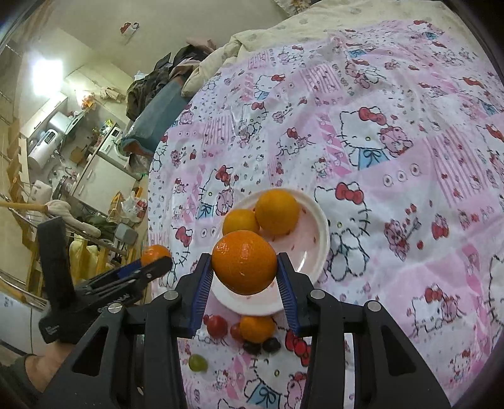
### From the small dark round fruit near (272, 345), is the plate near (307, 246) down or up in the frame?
up

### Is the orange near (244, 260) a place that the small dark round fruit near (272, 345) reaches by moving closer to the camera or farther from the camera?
closer

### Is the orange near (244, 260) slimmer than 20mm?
no

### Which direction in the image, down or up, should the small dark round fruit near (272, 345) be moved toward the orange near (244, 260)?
up

